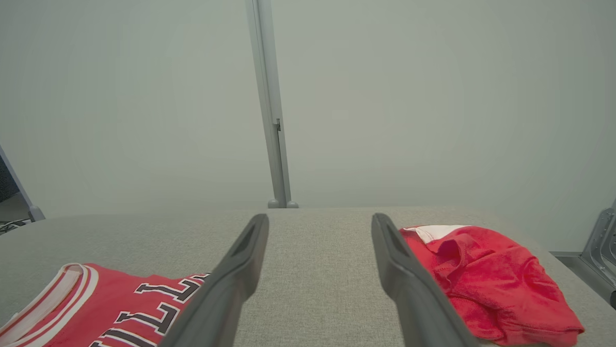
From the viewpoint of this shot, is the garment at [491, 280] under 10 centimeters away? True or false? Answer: False.
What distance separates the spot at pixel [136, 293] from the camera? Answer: 25.1 centimeters, roughly.
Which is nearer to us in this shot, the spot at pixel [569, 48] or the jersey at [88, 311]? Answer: Closer: the jersey at [88, 311]
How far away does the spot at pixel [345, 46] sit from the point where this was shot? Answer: It's 65.9 centimeters away.
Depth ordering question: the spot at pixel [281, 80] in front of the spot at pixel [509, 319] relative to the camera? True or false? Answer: False.
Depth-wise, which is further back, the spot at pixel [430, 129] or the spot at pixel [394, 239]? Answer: The spot at pixel [430, 129] is further.
